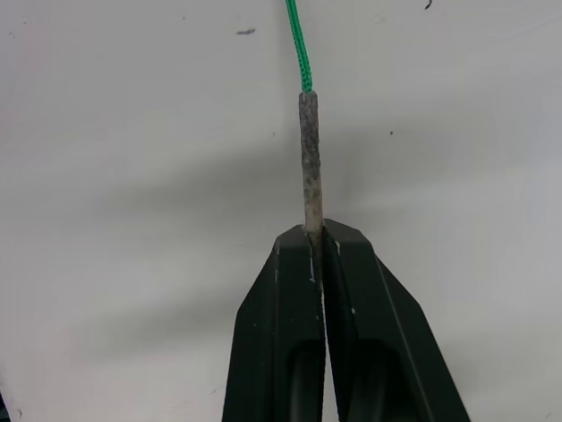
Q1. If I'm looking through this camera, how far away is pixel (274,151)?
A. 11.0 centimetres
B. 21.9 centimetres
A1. A. 11.0 centimetres

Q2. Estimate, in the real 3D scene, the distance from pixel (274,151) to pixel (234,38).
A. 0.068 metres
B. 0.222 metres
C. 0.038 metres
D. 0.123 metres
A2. C. 0.038 metres

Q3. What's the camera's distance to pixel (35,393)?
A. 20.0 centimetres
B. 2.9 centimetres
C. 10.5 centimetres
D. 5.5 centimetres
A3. C. 10.5 centimetres

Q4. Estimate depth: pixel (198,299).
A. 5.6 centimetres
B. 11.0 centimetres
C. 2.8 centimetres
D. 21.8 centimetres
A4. B. 11.0 centimetres

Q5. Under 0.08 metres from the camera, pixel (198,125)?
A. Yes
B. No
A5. B. No

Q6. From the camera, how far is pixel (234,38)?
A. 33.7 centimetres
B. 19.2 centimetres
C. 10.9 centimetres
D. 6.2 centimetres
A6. C. 10.9 centimetres

